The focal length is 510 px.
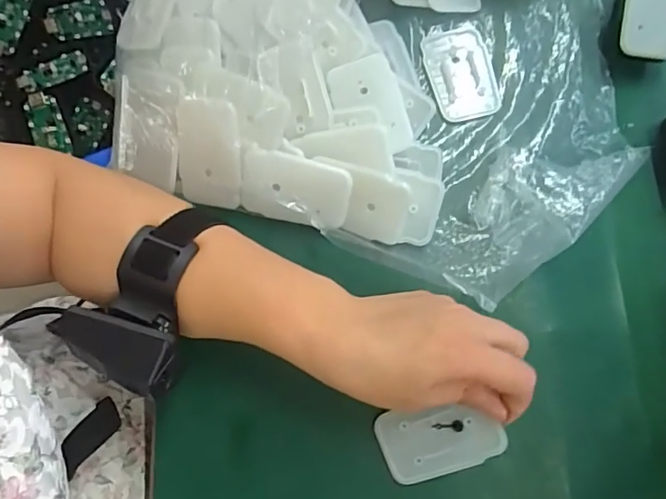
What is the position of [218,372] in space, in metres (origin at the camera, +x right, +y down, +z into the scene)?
(-0.072, 0.077, 0.317)

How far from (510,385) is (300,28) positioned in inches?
10.00

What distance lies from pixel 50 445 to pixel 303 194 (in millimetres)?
192

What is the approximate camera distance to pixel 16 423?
0.22 metres

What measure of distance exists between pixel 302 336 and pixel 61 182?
16.4 cm

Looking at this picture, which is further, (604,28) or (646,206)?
(604,28)

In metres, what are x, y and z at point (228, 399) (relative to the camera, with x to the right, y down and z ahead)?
(-0.066, 0.095, 0.320)

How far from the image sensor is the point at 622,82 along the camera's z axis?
14.46 inches

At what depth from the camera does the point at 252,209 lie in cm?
33.5

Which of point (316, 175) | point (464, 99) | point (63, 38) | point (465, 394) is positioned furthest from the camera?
point (63, 38)

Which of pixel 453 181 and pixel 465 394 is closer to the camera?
pixel 465 394

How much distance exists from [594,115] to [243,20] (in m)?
0.24

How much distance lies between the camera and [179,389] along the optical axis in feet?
1.04

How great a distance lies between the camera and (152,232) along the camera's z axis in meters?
0.28

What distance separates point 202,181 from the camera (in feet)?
1.10

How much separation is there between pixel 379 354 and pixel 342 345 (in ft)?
0.06

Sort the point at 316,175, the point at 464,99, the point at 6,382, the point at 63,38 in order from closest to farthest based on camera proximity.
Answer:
1. the point at 6,382
2. the point at 316,175
3. the point at 464,99
4. the point at 63,38

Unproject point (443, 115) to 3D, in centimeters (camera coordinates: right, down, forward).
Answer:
(7.6, -9.3, 35.5)

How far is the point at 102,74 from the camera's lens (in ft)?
1.58

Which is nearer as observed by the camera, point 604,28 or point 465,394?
point 465,394

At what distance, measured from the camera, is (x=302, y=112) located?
1.076ft

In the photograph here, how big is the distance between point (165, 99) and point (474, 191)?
208 millimetres

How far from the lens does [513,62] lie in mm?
361
